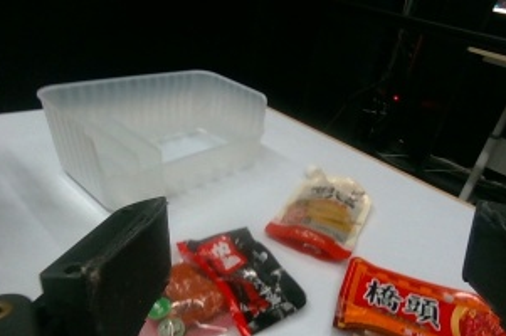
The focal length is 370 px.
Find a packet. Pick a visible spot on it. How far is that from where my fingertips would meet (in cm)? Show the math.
Where the fingertips would meet: at (308, 222), depth ≈ 11.2 cm
Packet: at (316, 224), depth ≈ 38.2 cm
Forward = object depth - fingertip depth = 38.2 - 11.2 = 27.0 cm
Right of the fingertips ≈ 3.0 cm
Down from the fingertips ≈ 1.8 cm
Total distance = sqrt(forward^2 + right^2 + down^2) = sqrt(27.0^2 + 3.0^2 + 1.8^2) = 27.2 cm
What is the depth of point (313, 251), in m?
0.36
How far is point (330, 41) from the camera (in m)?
1.58
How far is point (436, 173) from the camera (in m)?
2.04
